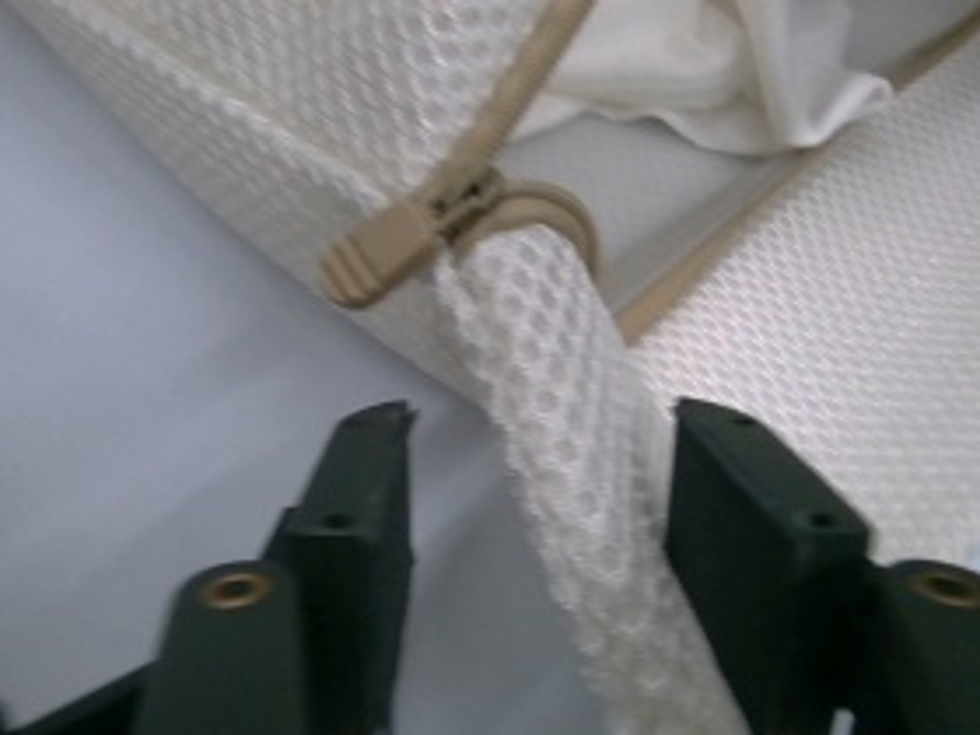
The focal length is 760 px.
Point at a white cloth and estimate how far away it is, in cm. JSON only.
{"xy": [726, 68], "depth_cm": 17.6}
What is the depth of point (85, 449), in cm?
13.4
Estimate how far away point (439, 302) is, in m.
0.09
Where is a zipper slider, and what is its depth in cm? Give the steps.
Location: (386, 250)
Edge pixels: (326, 294), (495, 169)
Size in the image = sqrt((495 - 326)^2 + (294 - 169)^2) = 210 px
Real size: about 2.5 cm
Distance from the camera = focal length * real size / size in the image = 760 * 2.5 / 210 = 9.0 cm
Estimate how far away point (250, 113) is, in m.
0.10
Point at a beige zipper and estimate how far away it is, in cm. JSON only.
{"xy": [463, 201], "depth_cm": 8.9}
